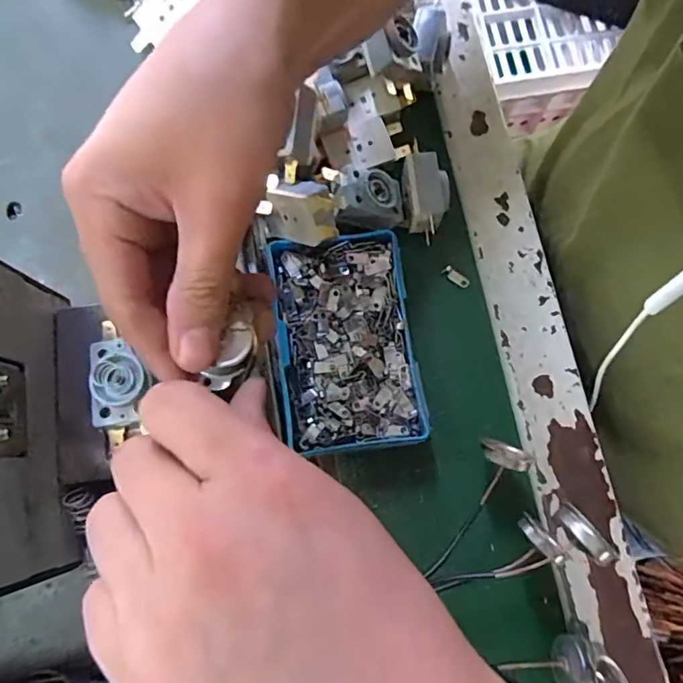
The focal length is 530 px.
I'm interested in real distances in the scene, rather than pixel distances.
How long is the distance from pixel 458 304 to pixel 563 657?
17.9 centimetres

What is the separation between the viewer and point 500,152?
0.322 metres

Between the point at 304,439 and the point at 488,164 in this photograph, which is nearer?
the point at 304,439

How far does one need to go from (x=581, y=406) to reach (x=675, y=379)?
0.049 metres

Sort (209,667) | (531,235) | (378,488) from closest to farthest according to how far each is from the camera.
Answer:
(209,667) < (378,488) < (531,235)

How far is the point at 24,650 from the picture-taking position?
0.236m

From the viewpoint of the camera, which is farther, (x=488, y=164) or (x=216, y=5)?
(x=488, y=164)

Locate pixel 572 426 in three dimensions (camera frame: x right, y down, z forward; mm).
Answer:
(124, 46, 283)

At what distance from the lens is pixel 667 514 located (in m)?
0.297

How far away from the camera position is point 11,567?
0.629ft

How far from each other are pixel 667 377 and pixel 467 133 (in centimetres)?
18.1

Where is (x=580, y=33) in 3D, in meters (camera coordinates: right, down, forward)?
(0.271, -0.348, 0.597)

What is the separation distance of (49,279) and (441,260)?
0.215 m

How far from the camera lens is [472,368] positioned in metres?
0.298

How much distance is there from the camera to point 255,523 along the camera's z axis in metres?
0.134

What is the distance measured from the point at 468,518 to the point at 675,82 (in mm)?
217

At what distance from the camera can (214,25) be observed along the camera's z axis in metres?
0.167

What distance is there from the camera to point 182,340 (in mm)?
184

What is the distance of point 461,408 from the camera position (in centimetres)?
29.3

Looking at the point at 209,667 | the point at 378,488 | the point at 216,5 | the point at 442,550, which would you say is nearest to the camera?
the point at 209,667

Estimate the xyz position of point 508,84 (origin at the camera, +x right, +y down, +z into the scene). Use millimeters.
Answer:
(182, -280, 575)

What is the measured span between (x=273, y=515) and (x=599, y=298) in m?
0.237

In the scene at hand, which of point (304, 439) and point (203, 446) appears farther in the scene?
point (304, 439)
